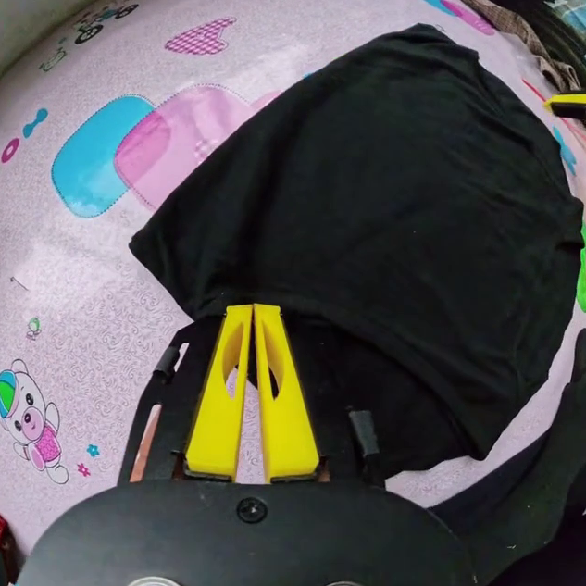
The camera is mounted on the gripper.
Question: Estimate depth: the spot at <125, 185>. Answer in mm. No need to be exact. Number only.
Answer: 178

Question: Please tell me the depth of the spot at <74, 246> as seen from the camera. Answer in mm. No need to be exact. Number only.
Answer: 169

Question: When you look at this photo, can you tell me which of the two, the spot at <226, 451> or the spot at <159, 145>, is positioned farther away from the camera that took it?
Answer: spot at <159, 145>

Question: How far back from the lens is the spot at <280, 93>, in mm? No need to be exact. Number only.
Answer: 193

